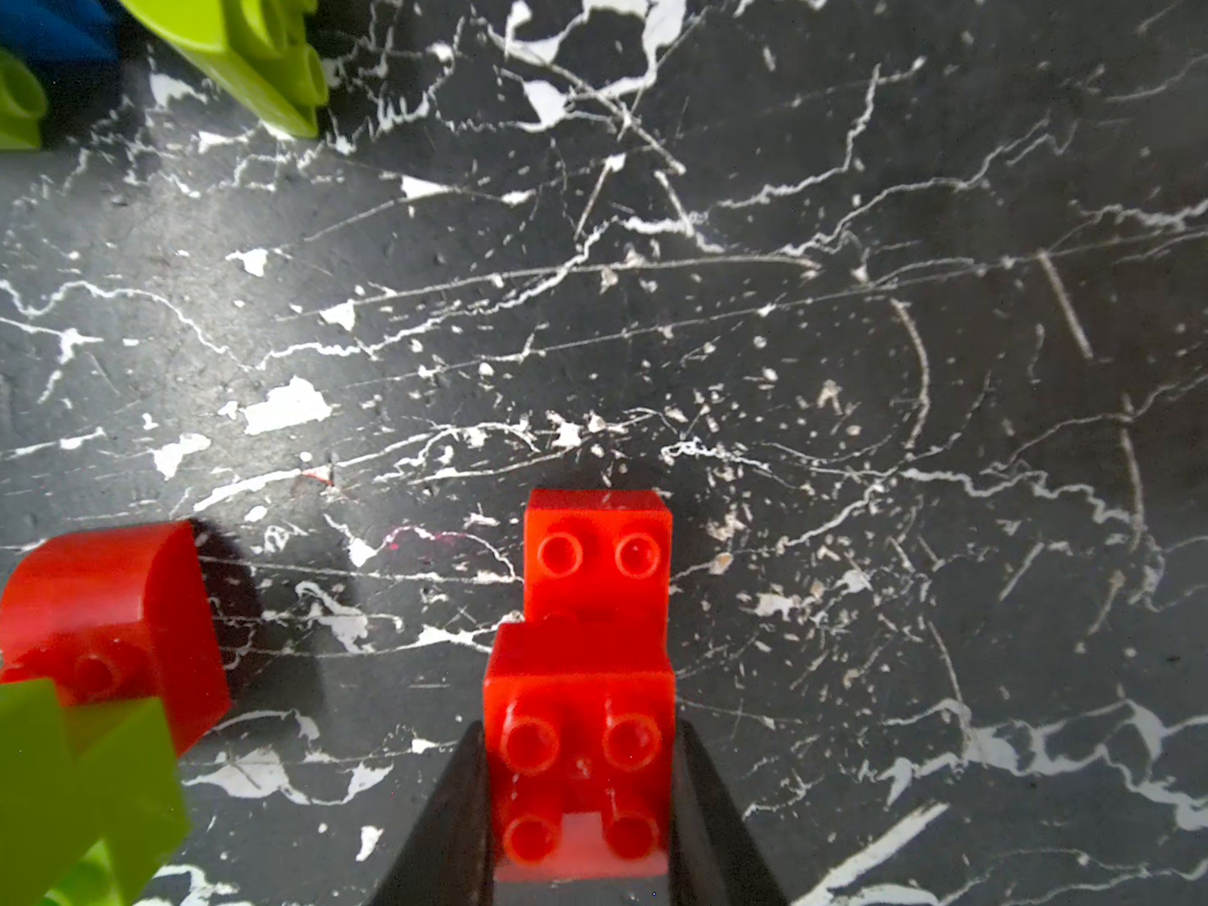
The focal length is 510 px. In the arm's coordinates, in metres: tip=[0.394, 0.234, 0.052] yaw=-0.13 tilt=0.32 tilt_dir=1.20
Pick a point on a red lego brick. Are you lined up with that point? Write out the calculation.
Red lego brick: at (582, 753)
Spot straight below the gripper: (590, 750)
Offset right in the image ≈ -0.002 m
Offset up in the image ≈ 0.009 m
Image right, in the arm's axes = (cos(yaw), sin(yaw)) = (cos(-0.13), sin(-0.13)) = (0.992, -0.130)
Image up, in the arm's axes = (-sin(yaw), cos(yaw)) = (0.130, 0.992)
Move = offset right × image right + offset up × image up = -0.002 × (0.992, -0.130) + 0.009 × (0.130, 0.992) = (-0.001, 0.009) m
Target = tip + move = (0.394, 0.234) + (-0.001, 0.009) = (0.393, 0.243) m
Distance to move = √((-0.001)² + 0.009²) = 0.009 m
Lined up (within 0.02 m)? 0.009 < 0.02, so yes
